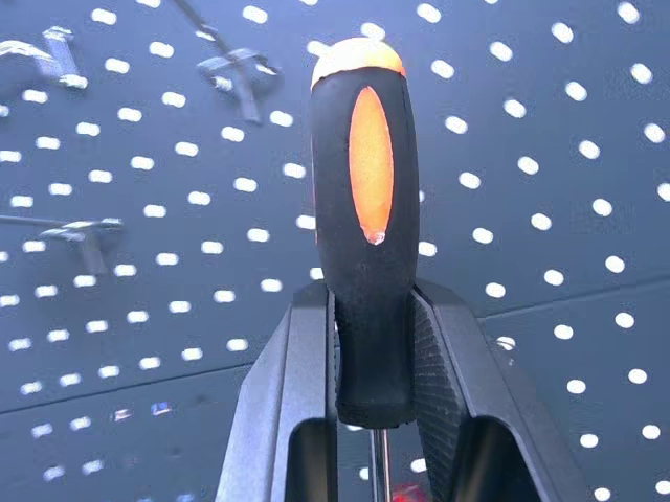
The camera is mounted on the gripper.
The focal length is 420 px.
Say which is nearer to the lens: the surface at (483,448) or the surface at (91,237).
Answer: The surface at (483,448).
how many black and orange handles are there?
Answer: there's just one.
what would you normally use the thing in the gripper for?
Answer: turning screws
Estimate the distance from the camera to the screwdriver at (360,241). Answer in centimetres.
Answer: 8.3 cm.
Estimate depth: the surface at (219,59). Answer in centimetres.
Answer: 18.1 cm.
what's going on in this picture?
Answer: a gripper is holding a tool with a black and orange handle in front of a dark pegboard with rows of holes.
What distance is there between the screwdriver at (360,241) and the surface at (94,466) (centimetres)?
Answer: 21.4 cm.
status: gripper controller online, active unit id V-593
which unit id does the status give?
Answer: the active unit id is V-593.
